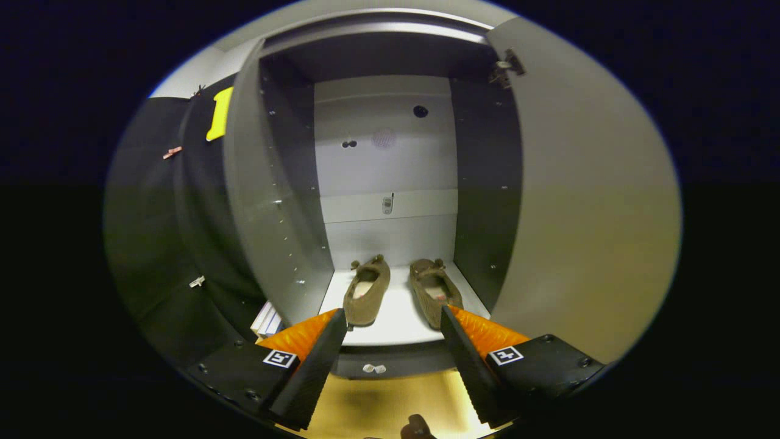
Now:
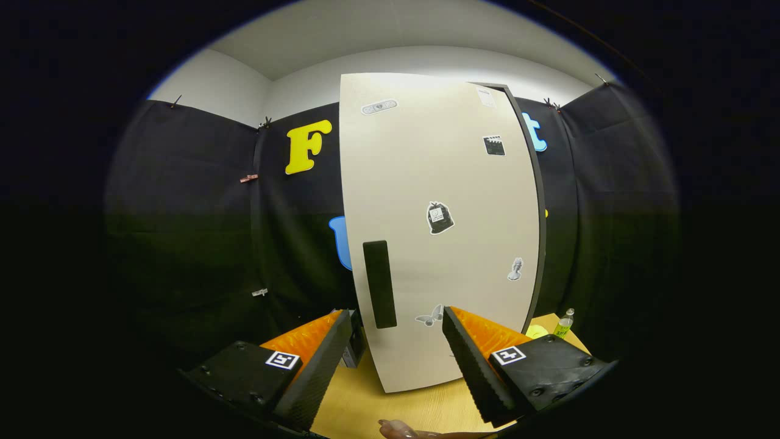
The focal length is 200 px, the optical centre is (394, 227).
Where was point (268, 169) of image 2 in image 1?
[191, 139]
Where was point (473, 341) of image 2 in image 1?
on the gripper
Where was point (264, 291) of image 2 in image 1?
[201, 280]
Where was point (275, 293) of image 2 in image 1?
[213, 280]
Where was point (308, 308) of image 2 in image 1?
[247, 293]
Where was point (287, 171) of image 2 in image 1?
[208, 137]
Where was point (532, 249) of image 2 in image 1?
moved
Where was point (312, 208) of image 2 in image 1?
hidden
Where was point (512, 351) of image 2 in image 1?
on the gripper
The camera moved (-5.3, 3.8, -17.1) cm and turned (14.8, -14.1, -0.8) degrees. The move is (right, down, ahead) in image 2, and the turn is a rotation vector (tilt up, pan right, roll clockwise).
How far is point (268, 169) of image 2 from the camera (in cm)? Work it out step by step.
In image 1: (191, 139)
Lens distortion: too large to triangulate
Depth by eye ≈ 81.6 cm
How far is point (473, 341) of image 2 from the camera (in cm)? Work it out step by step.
In image 1: it moves with the camera, so can't triangulate
Depth by eye ≈ 9.0 cm
